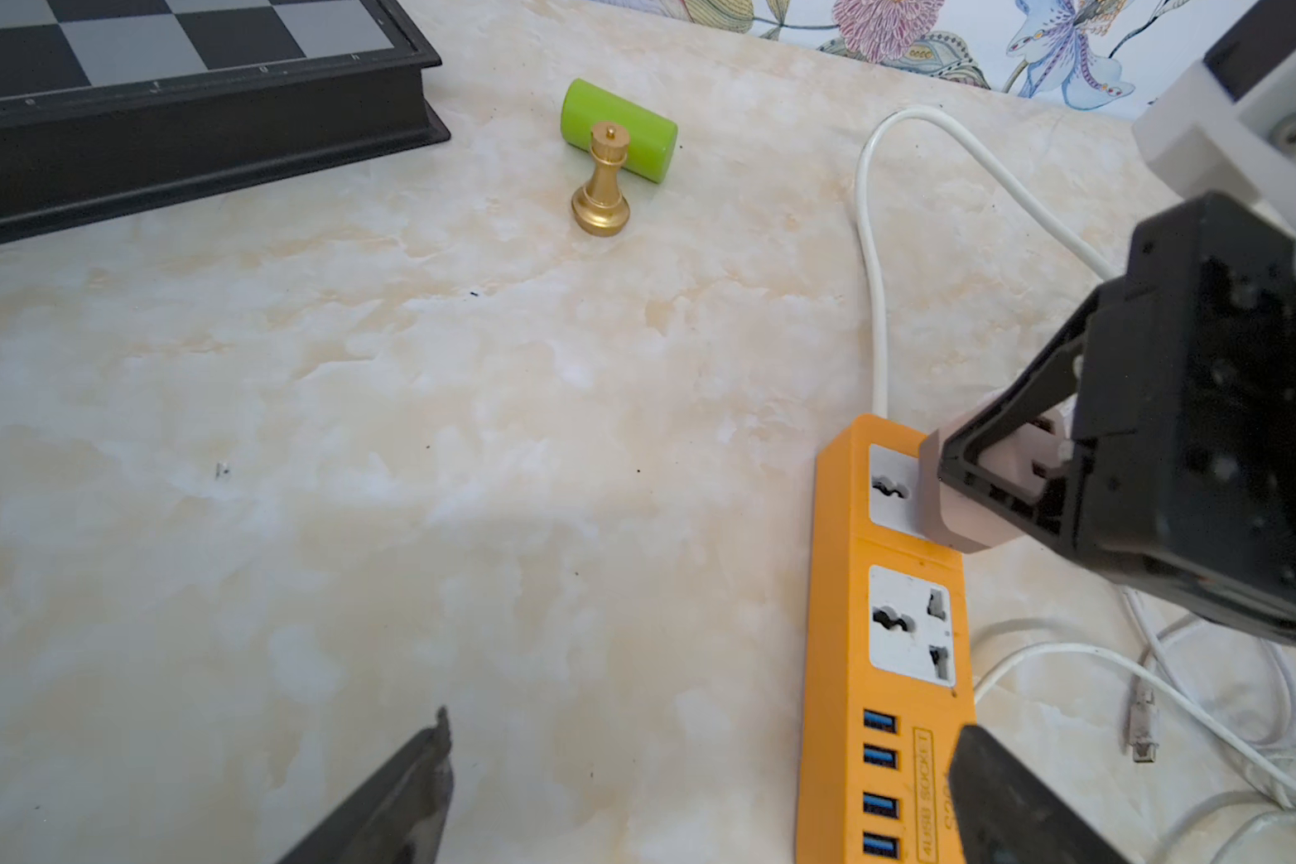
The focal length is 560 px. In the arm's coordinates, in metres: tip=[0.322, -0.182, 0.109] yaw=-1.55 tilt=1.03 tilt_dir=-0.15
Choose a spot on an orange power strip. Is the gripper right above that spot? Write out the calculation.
Orange power strip: at (891, 708)
Going straight down, the gripper lands at: (620, 780)
Gap right in the picture ≈ 0.079 m
Gap up in the picture ≈ 0.017 m
Picture right, in the arm's axes = (cos(yaw), sin(yaw)) = (cos(-1.55), sin(-1.55)) = (0.021, -1.000)
Picture up, in the arm's axes = (-sin(yaw), cos(yaw)) = (1.000, 0.021)
Move = gap right * picture right + gap up * picture up = 0.079 * (0.021, -1.000) + 0.017 * (1.000, 0.021) = (0.019, -0.079) m
Goal = tip + move = (0.322, -0.182) + (0.019, -0.079) = (0.341, -0.261) m
Length of the move = sqrt(0.019^2 + (-0.079)^2) = 0.081 m
Lined up (within 0.02 m)? 0.081 >= 0.02, so no
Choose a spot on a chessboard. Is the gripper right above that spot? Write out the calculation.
Chessboard: at (218, 76)
Going straight down, the gripper lands at: (620, 780)
Gap right in the picture ≈ -0.179 m
Gap up in the picture ≈ 0.224 m
Picture right, in the arm's axes = (cos(yaw), sin(yaw)) = (cos(-1.55), sin(-1.55)) = (0.021, -1.000)
Picture up, in the arm's axes = (-sin(yaw), cos(yaw)) = (1.000, 0.021)
Move = gap right * picture right + gap up * picture up = -0.179 * (0.021, -1.000) + 0.224 * (1.000, 0.021) = (0.220, 0.184) m
Goal = tip + move = (0.322, -0.182) + (0.220, 0.184) = (0.542, 0.002) m
Length of the move = sqrt(0.220^2 + 0.184^2) = 0.287 m
Lined up (within 0.02 m)? 0.287 >= 0.02, so no
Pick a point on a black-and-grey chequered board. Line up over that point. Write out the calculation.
Black-and-grey chequered board: at (124, 28)
Going straight down, the gripper lands at: (620, 780)
Gap right in the picture ≈ -0.217 m
Gap up in the picture ≈ 0.238 m
Picture right, in the arm's axes = (cos(yaw), sin(yaw)) = (cos(-1.55), sin(-1.55)) = (0.021, -1.000)
Picture up, in the arm's axes = (-sin(yaw), cos(yaw)) = (1.000, 0.021)
Move = gap right * picture right + gap up * picture up = -0.217 * (0.021, -1.000) + 0.238 * (1.000, 0.021) = (0.233, 0.222) m
Goal = tip + move = (0.322, -0.182) + (0.233, 0.222) = (0.555, 0.040) m
Length of the move = sqrt(0.233^2 + 0.222^2) = 0.322 m
Lined up already (within 0.02 m)? 0.322 >= 0.02, so no
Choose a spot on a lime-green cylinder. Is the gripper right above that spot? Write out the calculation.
Lime-green cylinder: at (593, 103)
Going straight down, the gripper lands at: (620, 780)
Gap right in the picture ≈ -0.039 m
Gap up in the picture ≈ 0.281 m
Picture right, in the arm's axes = (cos(yaw), sin(yaw)) = (cos(-1.55), sin(-1.55)) = (0.021, -1.000)
Picture up, in the arm's axes = (-sin(yaw), cos(yaw)) = (1.000, 0.021)
Move = gap right * picture right + gap up * picture up = -0.039 * (0.021, -1.000) + 0.281 * (1.000, 0.021) = (0.280, 0.045) m
Goal = tip + move = (0.322, -0.182) + (0.280, 0.045) = (0.602, -0.137) m
Length of the move = sqrt(0.280^2 + 0.045^2) = 0.284 m
Lined up (within 0.02 m)? 0.284 >= 0.02, so no
